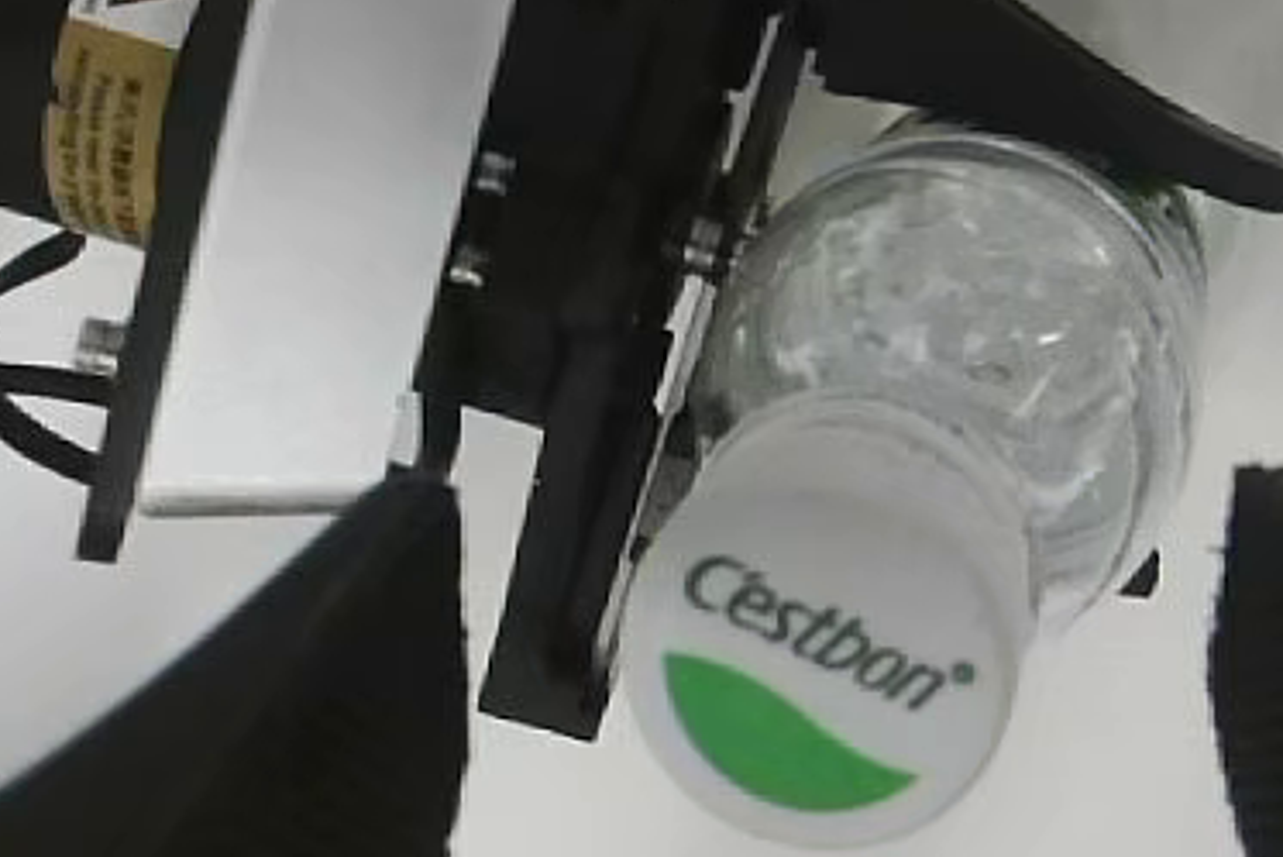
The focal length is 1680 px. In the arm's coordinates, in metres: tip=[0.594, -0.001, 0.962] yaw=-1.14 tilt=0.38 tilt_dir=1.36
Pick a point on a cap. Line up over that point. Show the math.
Cap: at (823, 665)
Where the gripper would land: (851, 588)
Error right in the picture: about -0.002 m
Error up in the picture: about -0.006 m
Picture right, in the arm's axes = (cos(yaw), sin(yaw)) = (cos(-1.14), sin(-1.14)) = (0.418, -0.909)
Picture up, in the arm's axes = (-sin(yaw), cos(yaw)) = (0.909, 0.418)
Move = error right * picture right + error up * picture up = -0.002 * (0.418, -0.909) + (-0.006) * (0.909, 0.418) = (-0.006, -0.001) m
Target = tip + move = (0.594, -0.001) + (-0.006, -0.001) = (0.588, -0.002) m
Length of the move = sqrt((-0.006)^2 + (-0.001)^2) = 0.006 m
Lined up before moving (within 0.02 m)? 0.006 < 0.02, so yes
